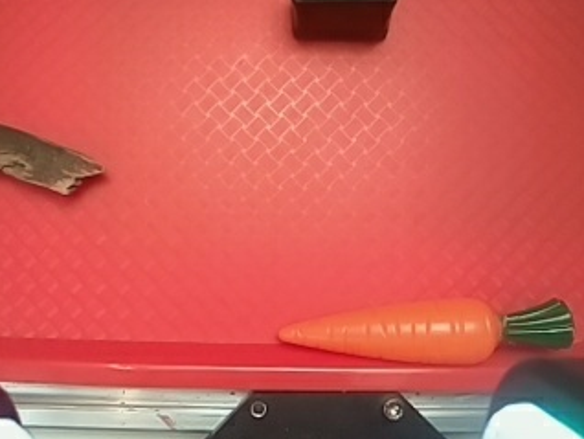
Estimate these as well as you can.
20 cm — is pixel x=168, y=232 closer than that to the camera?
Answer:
No
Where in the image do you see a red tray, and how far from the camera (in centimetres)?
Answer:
x=230, y=359, 27.3 cm
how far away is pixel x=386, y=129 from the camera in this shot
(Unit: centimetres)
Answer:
29.7
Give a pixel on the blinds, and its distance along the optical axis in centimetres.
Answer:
Not visible
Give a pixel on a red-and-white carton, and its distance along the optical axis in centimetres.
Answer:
Not in frame
